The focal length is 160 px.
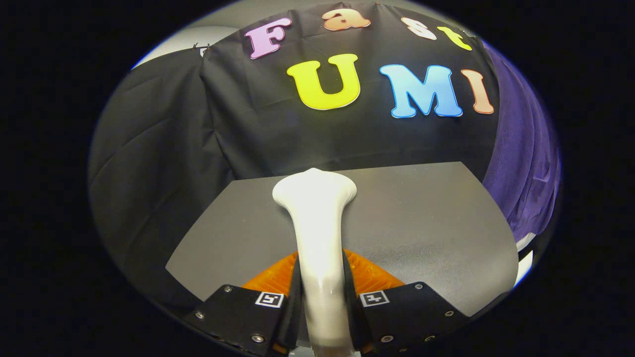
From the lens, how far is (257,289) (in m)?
0.077

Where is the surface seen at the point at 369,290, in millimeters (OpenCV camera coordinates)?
(29, 74, 76)

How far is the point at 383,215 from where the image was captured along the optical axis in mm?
208

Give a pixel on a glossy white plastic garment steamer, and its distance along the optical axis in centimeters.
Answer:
(317, 233), 15.8 centimeters

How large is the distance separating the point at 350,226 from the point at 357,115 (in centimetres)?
59.8

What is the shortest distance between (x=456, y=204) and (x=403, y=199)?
8.8 centimetres

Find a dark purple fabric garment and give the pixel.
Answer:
[521, 163]

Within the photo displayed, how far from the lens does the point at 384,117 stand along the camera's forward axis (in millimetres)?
607

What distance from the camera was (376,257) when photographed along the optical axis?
0.153 meters

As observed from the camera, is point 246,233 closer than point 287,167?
Yes

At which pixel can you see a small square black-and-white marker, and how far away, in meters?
(374, 298), 0.061 meters

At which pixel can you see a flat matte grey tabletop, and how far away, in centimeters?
(421, 218), 18.0 centimeters

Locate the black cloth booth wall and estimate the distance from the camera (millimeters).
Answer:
(248,124), 653 millimeters

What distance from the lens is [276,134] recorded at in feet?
2.283

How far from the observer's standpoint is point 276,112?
641 millimetres

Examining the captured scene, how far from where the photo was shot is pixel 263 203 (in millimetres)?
291

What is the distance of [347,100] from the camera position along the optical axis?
1.954 ft

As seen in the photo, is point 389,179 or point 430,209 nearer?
point 430,209

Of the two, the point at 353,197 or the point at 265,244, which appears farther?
the point at 353,197

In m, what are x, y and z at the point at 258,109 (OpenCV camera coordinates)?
(-0.288, -0.394, 0.627)

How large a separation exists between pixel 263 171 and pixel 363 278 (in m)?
0.793

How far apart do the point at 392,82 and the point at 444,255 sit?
2.364 feet
